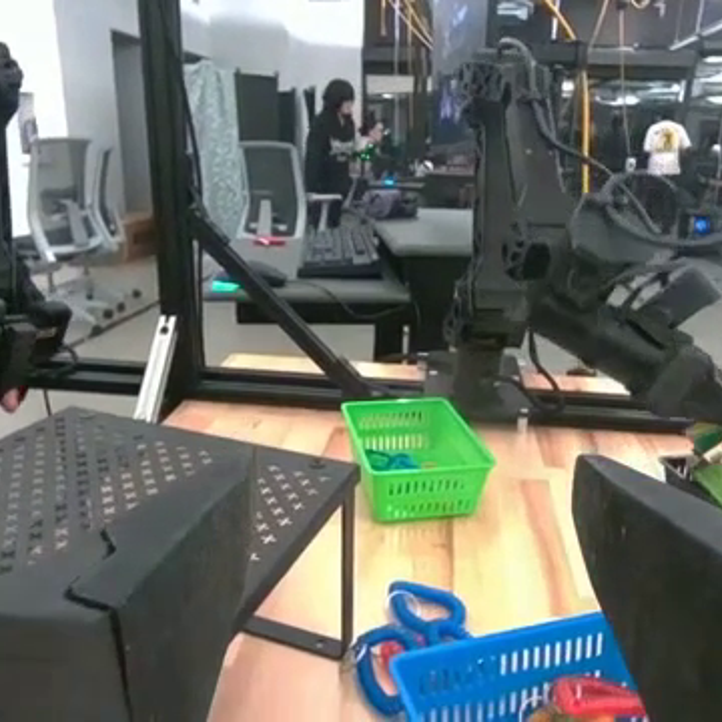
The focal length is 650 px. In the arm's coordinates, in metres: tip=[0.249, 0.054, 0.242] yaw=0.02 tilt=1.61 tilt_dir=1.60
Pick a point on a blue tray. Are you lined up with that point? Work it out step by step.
Blue tray: pixel (482, 678)
Where the gripper would land, going straight down: below the image
Gap right in the image ≈ 0.058 m
Gap up in the image ≈ 0.189 m
Image right, in the arm's axes = (cos(yaw), sin(yaw)) = (cos(0.02), sin(0.02)) = (1.000, 0.020)
Image up, in the arm's axes = (-sin(yaw), cos(yaw)) = (-0.020, 1.000)
Move = gap right · image right + gap up · image up = 0.058 · (1.000, 0.020) + 0.189 · (-0.020, 1.000) = (0.054, 0.190) m
Target = tip + move = (0.249, 0.054) + (0.054, 0.190) = (0.303, 0.244) m
Length of the move = √(0.054² + 0.190²) = 0.198 m
Lined up (within 0.02 m)? 0.198 ≥ 0.02, so no
